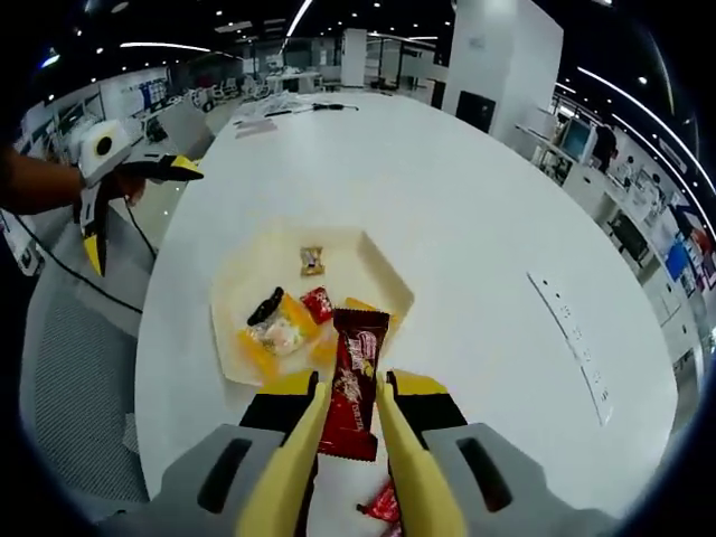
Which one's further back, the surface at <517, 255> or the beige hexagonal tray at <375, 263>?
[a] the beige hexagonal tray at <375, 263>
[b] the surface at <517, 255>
[b]
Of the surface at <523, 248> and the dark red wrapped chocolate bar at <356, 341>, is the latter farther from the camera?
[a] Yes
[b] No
[b]
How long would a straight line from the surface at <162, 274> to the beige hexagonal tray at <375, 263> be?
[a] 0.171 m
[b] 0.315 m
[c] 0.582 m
[b]
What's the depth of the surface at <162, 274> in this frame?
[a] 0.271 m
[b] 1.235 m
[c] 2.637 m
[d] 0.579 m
[a]
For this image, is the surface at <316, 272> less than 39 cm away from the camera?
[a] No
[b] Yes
[b]
